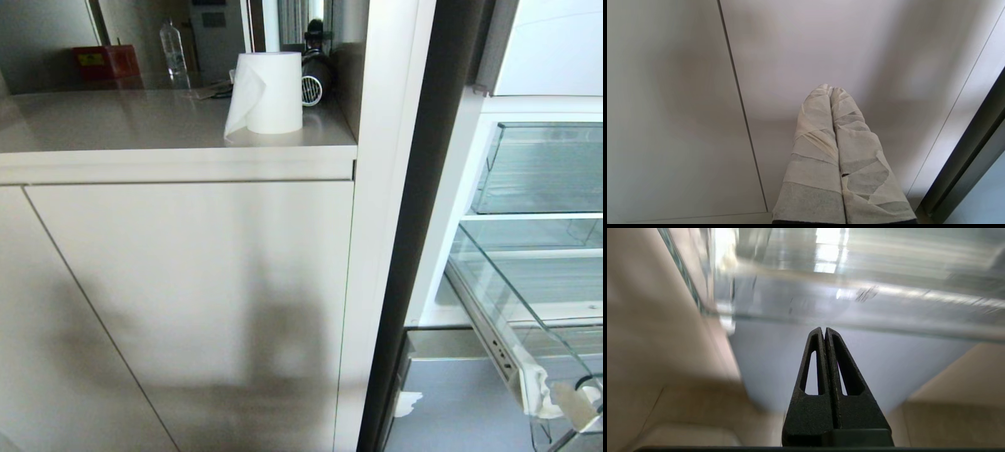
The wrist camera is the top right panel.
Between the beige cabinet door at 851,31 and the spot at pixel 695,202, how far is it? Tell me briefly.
Around 68.4 cm.

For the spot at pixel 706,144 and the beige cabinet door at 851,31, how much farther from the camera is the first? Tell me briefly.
Something like 17.9 cm.

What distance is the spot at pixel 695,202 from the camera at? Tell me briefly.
Estimated at 82.3 cm.

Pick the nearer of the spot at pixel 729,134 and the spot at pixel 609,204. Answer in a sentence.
That's the spot at pixel 729,134.

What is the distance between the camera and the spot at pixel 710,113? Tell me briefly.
Depth: 55.2 cm.

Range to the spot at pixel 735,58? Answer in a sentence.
It's about 46.3 cm away.

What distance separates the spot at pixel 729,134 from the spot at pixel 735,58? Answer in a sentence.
My estimate is 20.5 cm.

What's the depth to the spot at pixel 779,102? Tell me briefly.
Close to 54.7 cm.

